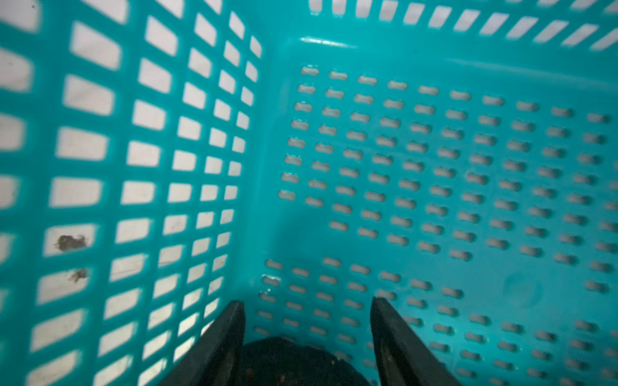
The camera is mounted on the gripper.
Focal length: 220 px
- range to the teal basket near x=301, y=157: 12 centimetres
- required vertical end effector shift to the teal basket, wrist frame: up 5 centimetres
